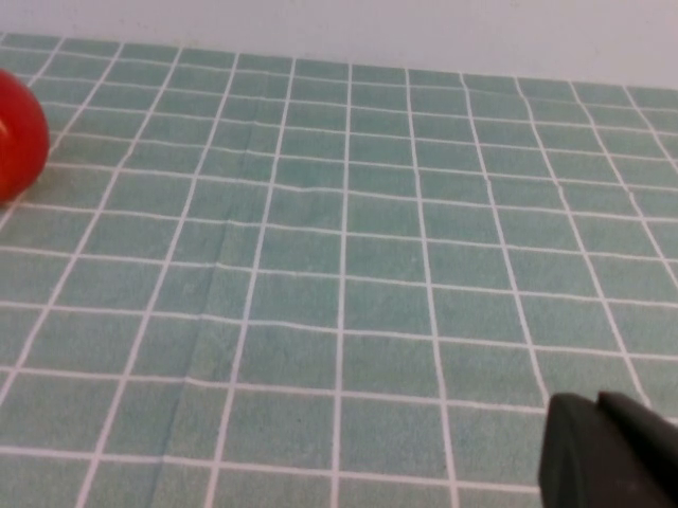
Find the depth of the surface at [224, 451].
26.8 centimetres
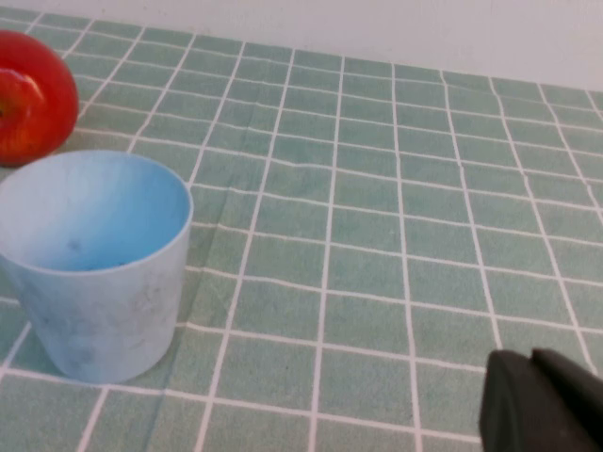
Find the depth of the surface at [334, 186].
39.6 centimetres
